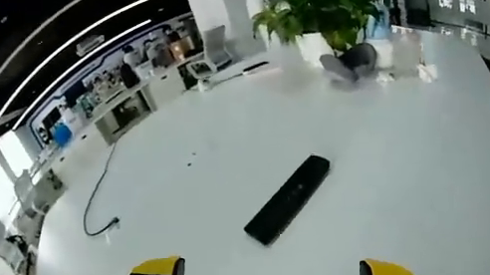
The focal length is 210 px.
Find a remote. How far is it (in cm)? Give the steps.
Location: (288, 198)
Edge pixels: (278, 188), (301, 208)
Apparent size = sqrt((301 - 278)^2 + (208 - 188)^2) = 30 px
True size: about 4.1 cm
Distance from the camera = focal length * true size / apparent size = 210 * 4.1 / 30 = 28.7 cm
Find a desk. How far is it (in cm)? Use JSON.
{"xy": [423, 198], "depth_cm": 21.5}
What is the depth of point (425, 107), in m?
0.349
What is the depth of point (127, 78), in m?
2.407
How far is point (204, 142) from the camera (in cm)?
45.9
